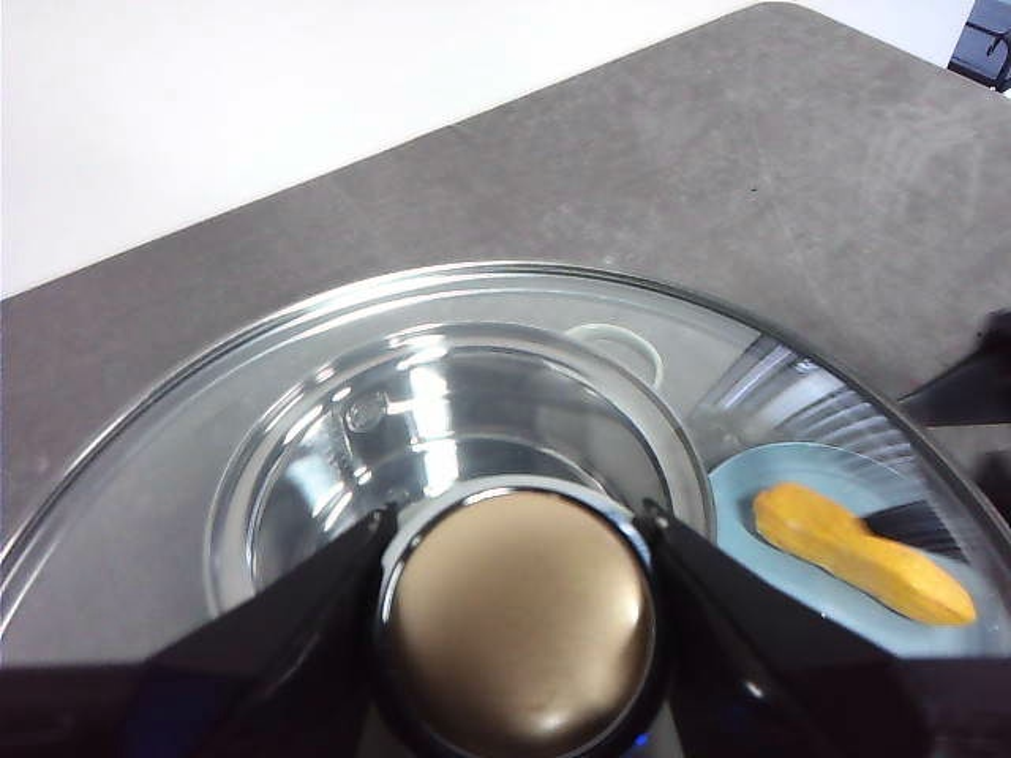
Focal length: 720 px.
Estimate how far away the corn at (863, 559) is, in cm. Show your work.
Real size ≈ 3.4 cm
Endpoints: (850, 584), (876, 535)
Size in the image = √((876 - 850)² + (584 - 535)²) = 55 px
Distance from the camera = focal length · real size / size in the image = 720 · 3.4 / 55 = 44.5 cm
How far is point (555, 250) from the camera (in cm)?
65.7
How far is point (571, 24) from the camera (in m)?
0.82
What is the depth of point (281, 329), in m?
0.19
